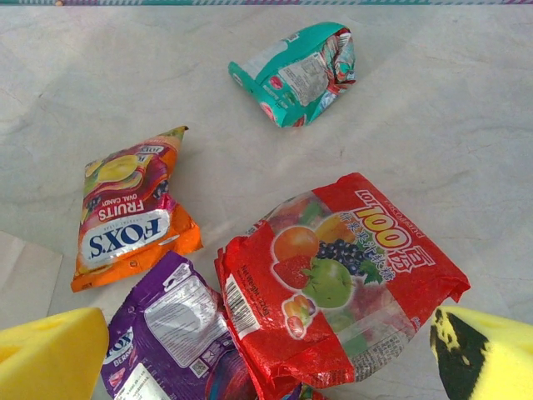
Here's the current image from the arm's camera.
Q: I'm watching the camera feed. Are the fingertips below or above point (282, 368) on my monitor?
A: above
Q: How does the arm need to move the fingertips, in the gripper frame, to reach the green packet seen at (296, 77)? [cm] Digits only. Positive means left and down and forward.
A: (-3.4, -3.7, 31.0)
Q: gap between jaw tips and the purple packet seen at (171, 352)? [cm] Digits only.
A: 20.5
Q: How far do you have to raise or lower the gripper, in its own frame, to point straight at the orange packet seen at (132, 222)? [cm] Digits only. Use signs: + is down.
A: 8.5
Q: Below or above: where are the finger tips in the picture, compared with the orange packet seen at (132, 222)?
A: below
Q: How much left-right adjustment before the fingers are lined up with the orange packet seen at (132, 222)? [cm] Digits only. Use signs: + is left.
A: 12.8
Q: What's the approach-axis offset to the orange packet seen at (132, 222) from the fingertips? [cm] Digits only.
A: 20.4
